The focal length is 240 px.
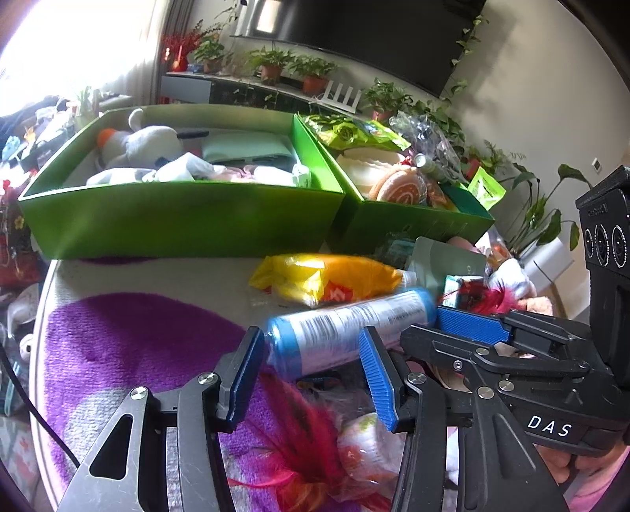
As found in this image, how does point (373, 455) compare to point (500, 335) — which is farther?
point (500, 335)

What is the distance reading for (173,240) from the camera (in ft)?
0.518

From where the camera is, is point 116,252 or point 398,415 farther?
point 116,252

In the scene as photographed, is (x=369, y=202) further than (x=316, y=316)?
Yes

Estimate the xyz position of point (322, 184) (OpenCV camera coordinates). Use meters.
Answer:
(0.009, -0.073, 0.200)

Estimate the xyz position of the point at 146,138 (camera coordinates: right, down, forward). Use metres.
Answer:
(-0.175, -0.138, 0.182)

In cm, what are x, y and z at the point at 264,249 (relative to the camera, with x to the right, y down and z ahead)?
(-3.9, -1.6, 19.2)

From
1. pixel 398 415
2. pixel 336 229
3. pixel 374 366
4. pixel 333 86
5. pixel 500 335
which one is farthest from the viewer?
pixel 333 86

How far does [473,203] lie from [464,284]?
8.09 inches

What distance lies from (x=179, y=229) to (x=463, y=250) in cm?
25.1

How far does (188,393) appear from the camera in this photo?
64 millimetres

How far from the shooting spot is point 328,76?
3.868 ft

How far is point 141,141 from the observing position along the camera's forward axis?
0.591ft

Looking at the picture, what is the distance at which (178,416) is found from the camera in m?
0.054

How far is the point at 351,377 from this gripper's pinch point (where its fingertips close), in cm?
4.1

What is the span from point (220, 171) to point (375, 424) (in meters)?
0.220

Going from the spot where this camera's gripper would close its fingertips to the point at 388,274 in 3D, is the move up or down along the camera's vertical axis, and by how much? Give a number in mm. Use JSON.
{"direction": "up", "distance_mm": 32}

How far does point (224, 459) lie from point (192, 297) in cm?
11.1

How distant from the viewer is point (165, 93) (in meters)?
1.447

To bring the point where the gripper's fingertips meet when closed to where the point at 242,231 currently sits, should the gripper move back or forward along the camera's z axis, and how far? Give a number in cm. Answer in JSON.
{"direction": "forward", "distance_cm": 3.9}

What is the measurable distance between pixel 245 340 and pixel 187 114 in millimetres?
294

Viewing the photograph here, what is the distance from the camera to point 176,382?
11.8 centimetres

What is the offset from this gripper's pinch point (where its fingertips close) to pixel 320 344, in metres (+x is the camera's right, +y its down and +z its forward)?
(0.004, 0.002, -0.016)

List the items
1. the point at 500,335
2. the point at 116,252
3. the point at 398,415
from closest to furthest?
1. the point at 398,415
2. the point at 500,335
3. the point at 116,252

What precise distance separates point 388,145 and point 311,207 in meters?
0.157

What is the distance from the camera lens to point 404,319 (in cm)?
13.6

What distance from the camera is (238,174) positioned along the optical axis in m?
0.211
